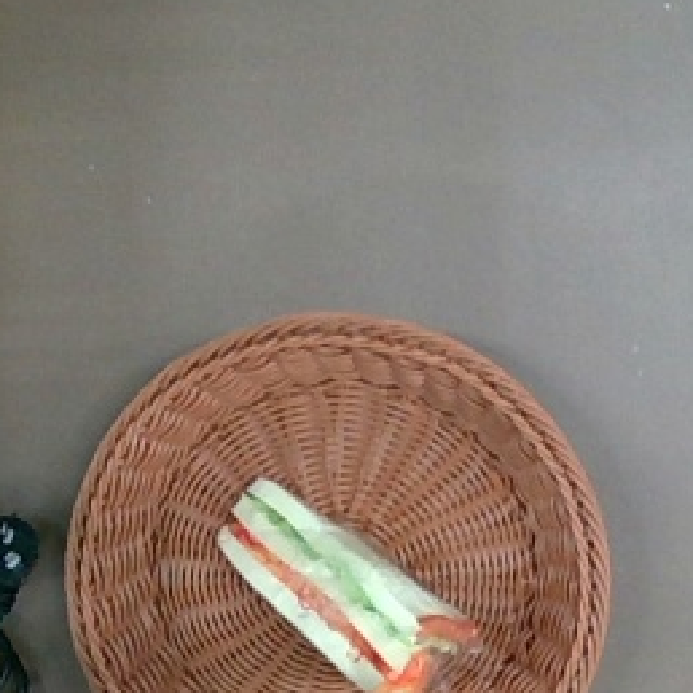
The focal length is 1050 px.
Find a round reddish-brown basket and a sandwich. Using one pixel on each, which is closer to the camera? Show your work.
Round reddish-brown basket: pixel (401, 433), depth ≈ 58.6 cm
Sandwich: pixel (385, 632), depth ≈ 49.8 cm
Compare the depths: 49.8 < 58.6
Answer: sandwich
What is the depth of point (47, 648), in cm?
62.7
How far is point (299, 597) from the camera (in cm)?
53.0
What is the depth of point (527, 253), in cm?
58.2
